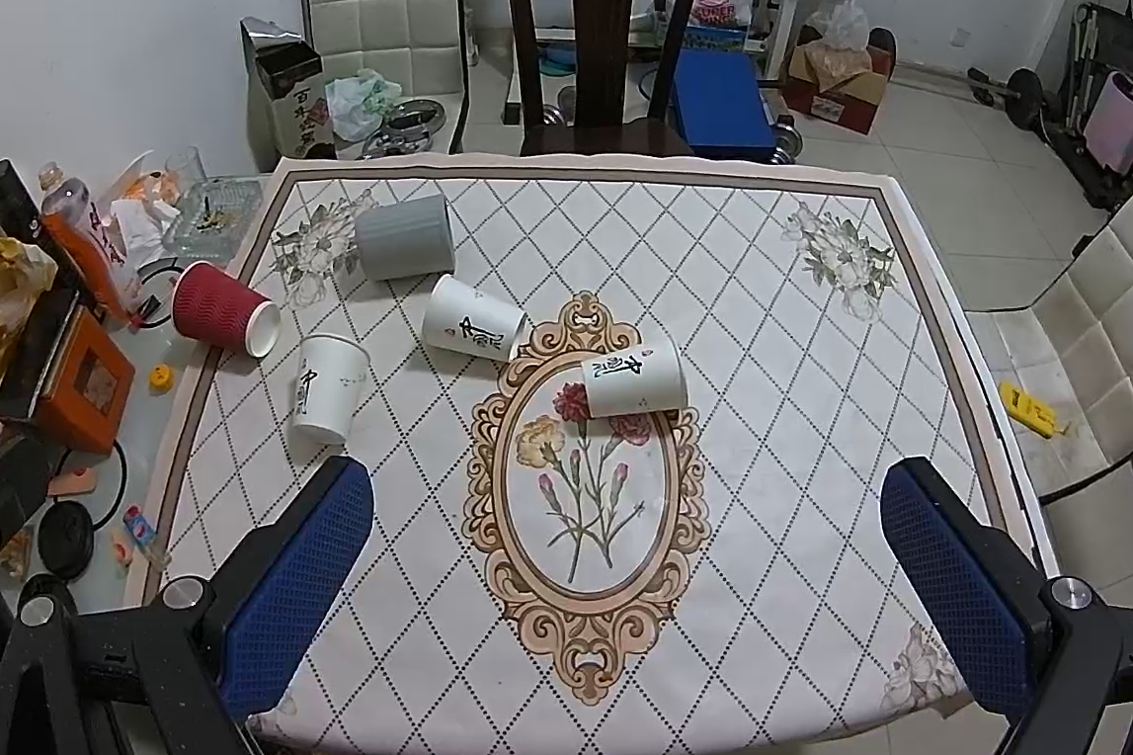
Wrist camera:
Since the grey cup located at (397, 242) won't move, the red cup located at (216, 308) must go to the right in the image to meet it.
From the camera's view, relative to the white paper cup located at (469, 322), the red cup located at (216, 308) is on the left.
